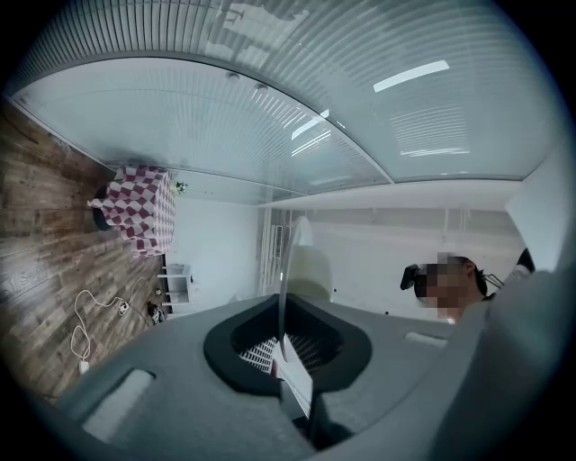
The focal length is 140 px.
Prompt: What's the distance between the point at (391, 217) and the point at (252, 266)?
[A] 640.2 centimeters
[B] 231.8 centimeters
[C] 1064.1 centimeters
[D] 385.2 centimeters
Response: [D]

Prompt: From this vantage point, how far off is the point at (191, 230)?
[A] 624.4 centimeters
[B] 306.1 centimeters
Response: [B]

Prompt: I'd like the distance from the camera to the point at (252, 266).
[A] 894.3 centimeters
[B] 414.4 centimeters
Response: [B]

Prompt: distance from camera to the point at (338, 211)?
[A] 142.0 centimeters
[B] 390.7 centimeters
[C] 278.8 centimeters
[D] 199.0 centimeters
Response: [C]

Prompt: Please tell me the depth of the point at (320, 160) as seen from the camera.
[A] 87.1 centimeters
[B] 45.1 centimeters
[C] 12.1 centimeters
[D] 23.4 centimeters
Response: [A]

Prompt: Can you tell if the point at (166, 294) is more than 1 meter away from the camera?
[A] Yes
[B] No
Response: [A]

